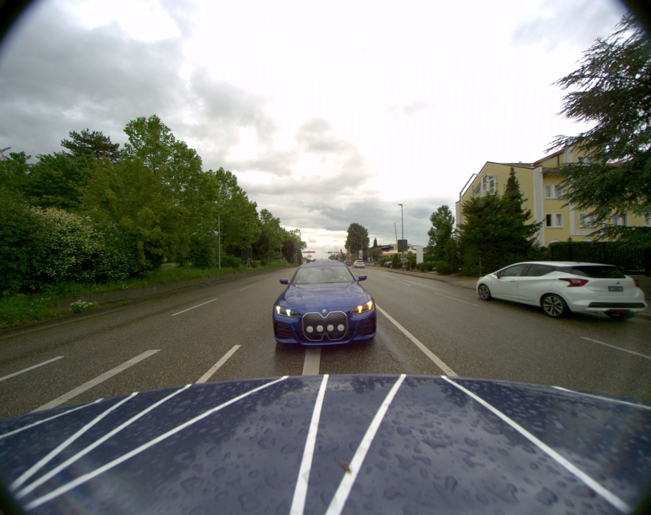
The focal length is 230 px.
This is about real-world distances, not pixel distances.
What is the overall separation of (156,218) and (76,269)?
368cm

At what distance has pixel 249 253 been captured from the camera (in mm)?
28441

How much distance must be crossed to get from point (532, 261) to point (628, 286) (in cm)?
1373

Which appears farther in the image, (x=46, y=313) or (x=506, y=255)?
(x=506, y=255)

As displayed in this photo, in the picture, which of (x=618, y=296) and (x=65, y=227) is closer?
(x=618, y=296)

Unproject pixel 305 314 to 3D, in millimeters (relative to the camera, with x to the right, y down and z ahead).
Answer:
(-345, 856, 3616)

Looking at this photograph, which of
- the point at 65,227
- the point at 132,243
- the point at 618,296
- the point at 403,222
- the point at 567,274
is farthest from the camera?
the point at 403,222

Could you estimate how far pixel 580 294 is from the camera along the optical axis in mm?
5106

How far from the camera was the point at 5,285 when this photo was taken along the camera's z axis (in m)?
6.86

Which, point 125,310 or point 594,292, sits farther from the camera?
point 125,310

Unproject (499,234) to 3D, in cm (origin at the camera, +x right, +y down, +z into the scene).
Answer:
(1152, -171, 1522)

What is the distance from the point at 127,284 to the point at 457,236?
799 inches

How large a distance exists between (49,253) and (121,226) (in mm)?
2585

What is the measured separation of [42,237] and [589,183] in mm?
18737

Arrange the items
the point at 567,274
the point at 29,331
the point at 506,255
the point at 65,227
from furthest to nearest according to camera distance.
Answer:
the point at 506,255, the point at 65,227, the point at 29,331, the point at 567,274

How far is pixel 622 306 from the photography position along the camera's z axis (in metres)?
4.42

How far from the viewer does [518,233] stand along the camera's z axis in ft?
49.7

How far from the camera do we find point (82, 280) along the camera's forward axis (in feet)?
29.9

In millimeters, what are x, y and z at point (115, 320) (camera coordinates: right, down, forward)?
(-6927, 1964, 7481)

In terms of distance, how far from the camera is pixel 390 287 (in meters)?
13.1

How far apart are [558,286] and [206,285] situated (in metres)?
18.0

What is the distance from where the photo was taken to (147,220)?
455 inches

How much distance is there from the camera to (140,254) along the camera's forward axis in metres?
10.7
